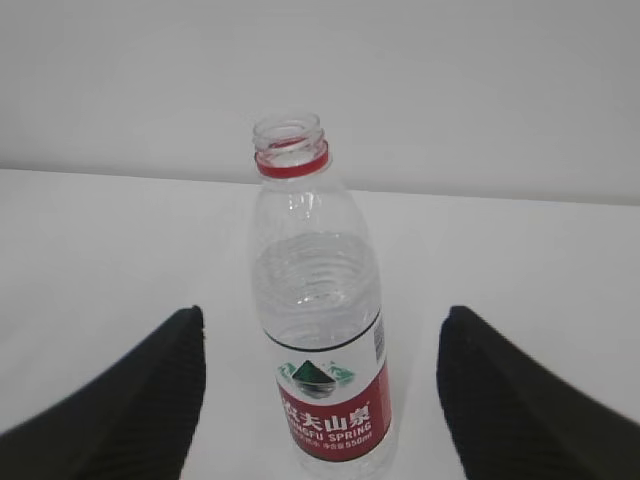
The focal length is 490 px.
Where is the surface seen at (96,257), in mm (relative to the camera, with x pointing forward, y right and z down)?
(549, -251, 39)

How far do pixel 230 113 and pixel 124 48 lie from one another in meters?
0.14

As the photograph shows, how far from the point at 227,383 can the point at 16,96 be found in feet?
1.83

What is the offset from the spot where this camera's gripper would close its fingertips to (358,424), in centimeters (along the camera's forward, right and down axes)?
(14.4, 2.1, 8.3)

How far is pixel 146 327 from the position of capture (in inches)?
17.44

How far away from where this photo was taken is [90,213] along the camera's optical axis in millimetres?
636

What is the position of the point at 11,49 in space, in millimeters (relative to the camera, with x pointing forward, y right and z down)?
(638, -401, -223)

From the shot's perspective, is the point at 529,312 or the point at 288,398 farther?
the point at 529,312

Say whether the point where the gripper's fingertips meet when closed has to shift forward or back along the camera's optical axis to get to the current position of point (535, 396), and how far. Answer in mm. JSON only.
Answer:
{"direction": "back", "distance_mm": 42}

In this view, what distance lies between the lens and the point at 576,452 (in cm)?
6.3

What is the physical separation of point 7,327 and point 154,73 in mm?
318

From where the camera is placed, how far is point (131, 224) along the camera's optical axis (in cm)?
60.0

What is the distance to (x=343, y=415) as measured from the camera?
25.7 cm

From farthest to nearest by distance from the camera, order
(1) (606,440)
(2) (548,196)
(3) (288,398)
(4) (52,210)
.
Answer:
(4) (52,210) > (2) (548,196) > (3) (288,398) > (1) (606,440)

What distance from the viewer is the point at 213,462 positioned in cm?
32.6

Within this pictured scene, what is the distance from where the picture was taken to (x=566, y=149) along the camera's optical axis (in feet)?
1.60

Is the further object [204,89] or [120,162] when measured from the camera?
[120,162]

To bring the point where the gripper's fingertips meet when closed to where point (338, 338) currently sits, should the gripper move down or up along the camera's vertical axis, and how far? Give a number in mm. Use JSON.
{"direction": "down", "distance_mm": 29}

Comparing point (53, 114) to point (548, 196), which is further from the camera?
point (53, 114)

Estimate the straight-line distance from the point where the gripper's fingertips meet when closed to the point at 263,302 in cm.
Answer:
11.6

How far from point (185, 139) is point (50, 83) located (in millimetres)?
199

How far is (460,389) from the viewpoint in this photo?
103 mm

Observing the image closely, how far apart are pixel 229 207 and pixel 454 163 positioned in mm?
269

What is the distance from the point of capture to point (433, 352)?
0.38 metres

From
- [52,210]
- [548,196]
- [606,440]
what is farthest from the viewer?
[52,210]

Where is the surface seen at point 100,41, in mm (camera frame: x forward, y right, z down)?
(585, -262, -214)

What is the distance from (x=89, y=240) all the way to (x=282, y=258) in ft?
1.45
